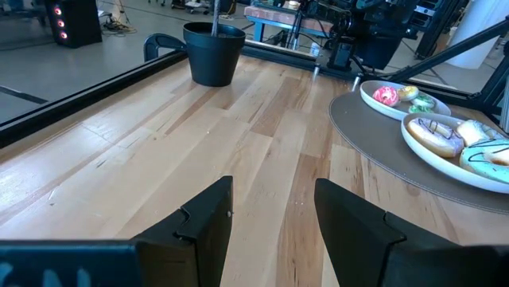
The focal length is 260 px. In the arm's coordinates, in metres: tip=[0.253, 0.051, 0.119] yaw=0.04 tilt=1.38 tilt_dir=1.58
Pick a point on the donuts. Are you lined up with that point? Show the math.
Donuts: at (435, 134)
Spot straight below the gripper: below the image
Error right in the image ≈ 0.286 m
Error up in the image ≈ 0.269 m
Image right, in the arm's axes = (cos(yaw), sin(yaw)) = (cos(0.04), sin(0.04)) = (0.999, 0.040)
Image up, in the arm's axes = (-sin(yaw), cos(yaw)) = (-0.040, 0.999)
Move = error right × image right + error up × image up = 0.286 × (0.999, 0.040) + 0.269 × (-0.040, 0.999) = (0.275, 0.280) m
Target = tip + move = (0.253, 0.051) + (0.275, 0.280) = (0.528, 0.331) m
Distance to move = √(0.275² + 0.280²) = 0.392 m
Lined up (within 0.02 m)? 0.392 ≥ 0.02, so no
